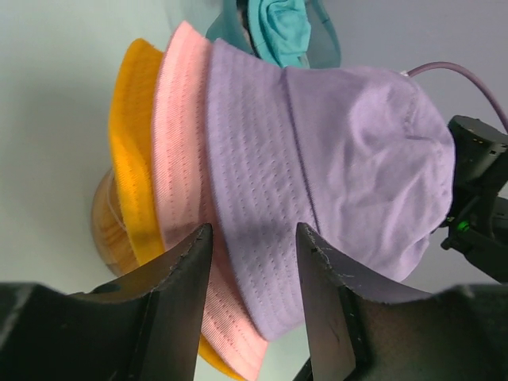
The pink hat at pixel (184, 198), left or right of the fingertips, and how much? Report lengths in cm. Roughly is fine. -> left by 3cm
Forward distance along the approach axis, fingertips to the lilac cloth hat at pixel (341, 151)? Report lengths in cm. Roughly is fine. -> 4cm
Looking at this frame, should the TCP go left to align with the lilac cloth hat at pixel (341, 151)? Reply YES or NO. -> NO
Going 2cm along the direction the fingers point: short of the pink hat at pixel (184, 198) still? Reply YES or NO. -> NO
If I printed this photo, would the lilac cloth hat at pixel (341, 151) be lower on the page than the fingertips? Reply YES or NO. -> NO
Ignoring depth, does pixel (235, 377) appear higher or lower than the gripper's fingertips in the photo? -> lower
